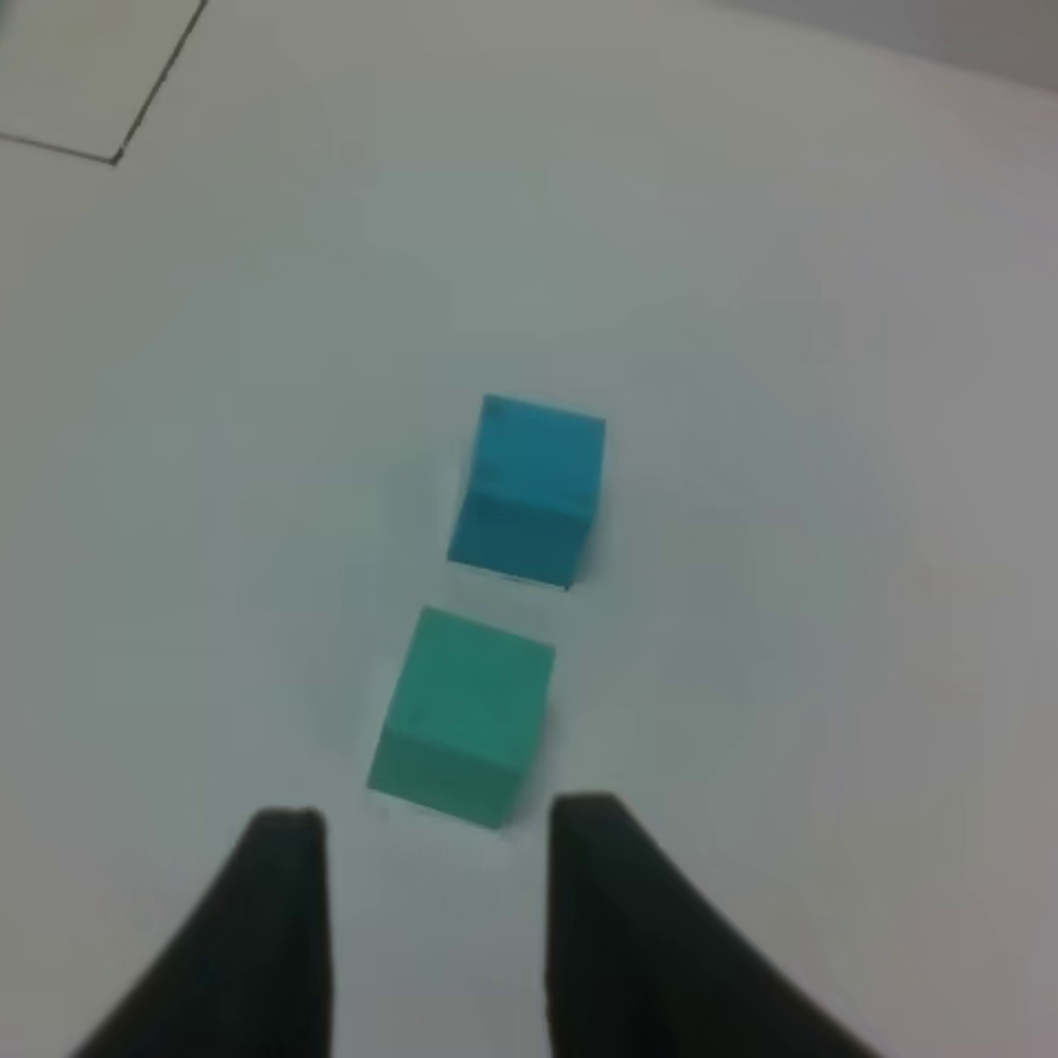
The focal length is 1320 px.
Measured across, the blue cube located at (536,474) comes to 0.04 metres.
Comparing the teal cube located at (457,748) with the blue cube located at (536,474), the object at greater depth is the blue cube.
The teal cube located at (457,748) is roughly 0.04 metres across.
